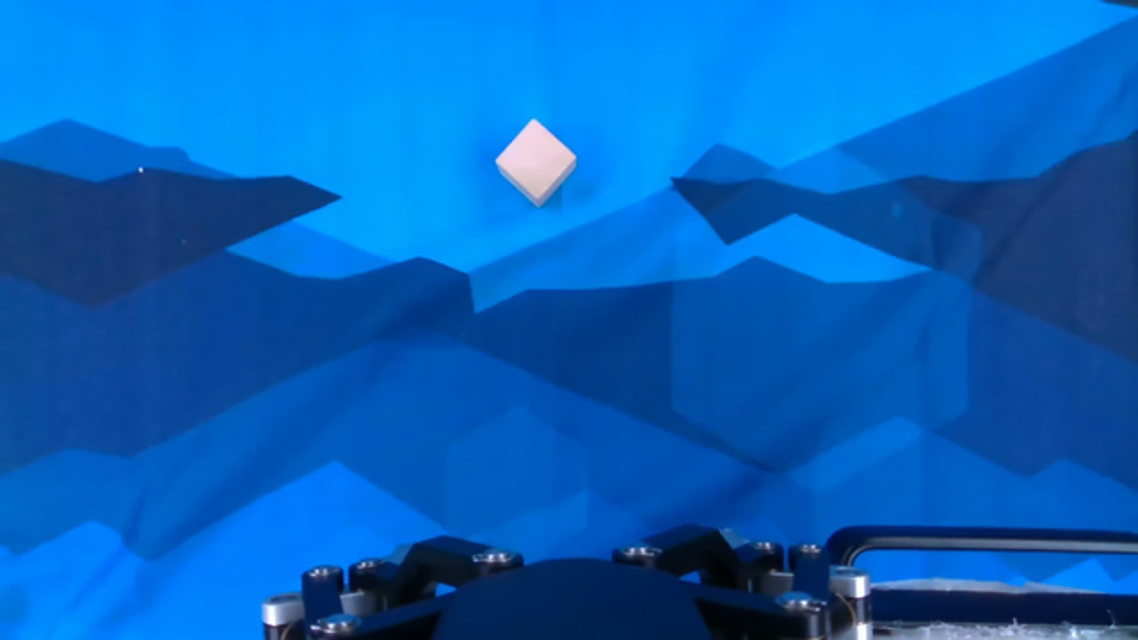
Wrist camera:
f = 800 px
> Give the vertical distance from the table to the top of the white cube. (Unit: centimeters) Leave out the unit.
2.7
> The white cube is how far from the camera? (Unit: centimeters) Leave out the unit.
41.7
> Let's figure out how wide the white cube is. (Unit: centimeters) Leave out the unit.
3.2
